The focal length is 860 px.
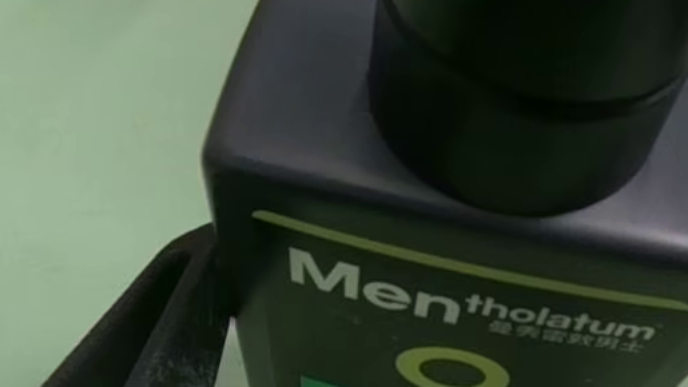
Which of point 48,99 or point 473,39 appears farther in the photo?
point 48,99

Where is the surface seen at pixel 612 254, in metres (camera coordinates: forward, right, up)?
(0.086, 0.028, -0.006)

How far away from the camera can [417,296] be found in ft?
0.329

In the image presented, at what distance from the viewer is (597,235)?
0.086 metres

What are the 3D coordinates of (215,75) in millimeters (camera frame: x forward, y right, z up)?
(231, -31, 29)

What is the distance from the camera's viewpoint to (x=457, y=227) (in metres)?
0.089

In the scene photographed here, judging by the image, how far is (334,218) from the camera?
93mm

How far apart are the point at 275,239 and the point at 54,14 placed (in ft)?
0.536

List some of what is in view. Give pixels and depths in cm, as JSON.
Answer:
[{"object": "black bottle", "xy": [497, 326], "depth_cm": 10.1}]

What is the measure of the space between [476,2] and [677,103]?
0.037 m

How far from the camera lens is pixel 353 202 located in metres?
0.090

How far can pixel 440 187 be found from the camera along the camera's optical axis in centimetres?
8.8

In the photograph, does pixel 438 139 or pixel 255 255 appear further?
pixel 255 255

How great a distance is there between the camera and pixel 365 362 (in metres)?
0.120

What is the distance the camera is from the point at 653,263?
86 mm

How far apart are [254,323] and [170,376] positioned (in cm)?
2.5

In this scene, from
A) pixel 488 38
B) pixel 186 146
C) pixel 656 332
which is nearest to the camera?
pixel 488 38
